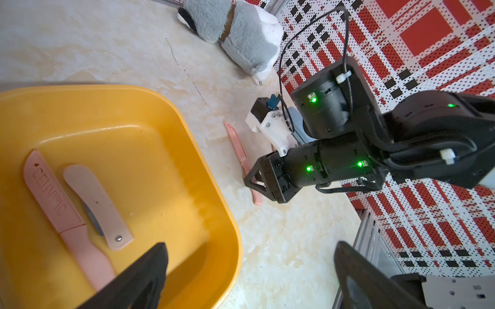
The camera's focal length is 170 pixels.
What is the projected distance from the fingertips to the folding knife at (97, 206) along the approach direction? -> Approx. 8cm.
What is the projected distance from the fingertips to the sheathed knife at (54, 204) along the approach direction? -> Approx. 7cm.
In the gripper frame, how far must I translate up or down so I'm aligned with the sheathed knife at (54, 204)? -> Down: 3cm.
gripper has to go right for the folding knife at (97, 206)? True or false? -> false
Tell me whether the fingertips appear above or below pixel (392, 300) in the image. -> Above.
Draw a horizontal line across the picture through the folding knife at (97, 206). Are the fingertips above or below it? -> Below.
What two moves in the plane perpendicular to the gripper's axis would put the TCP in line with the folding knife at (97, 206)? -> Left: 16cm, down: 5cm.
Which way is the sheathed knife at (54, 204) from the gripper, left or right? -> Left.
